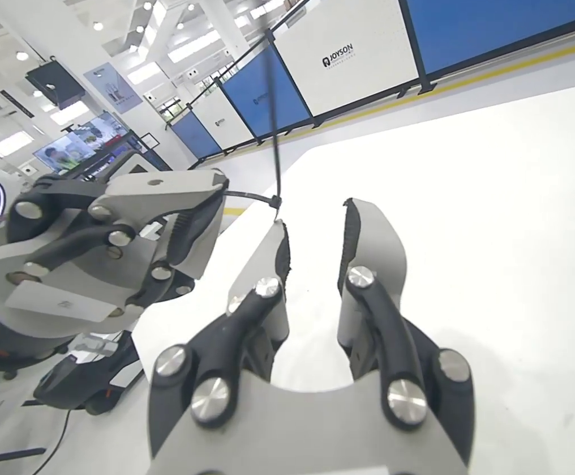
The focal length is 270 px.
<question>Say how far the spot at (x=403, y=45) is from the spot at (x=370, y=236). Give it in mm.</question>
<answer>2552 mm</answer>
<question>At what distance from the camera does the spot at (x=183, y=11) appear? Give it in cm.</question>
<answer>500.7 cm</answer>
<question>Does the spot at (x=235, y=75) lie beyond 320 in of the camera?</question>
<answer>No</answer>
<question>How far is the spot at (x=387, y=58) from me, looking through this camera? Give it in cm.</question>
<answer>203.1 cm</answer>
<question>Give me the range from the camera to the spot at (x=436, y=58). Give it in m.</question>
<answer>1.808 m</answer>
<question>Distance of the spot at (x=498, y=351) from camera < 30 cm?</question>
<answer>Yes</answer>
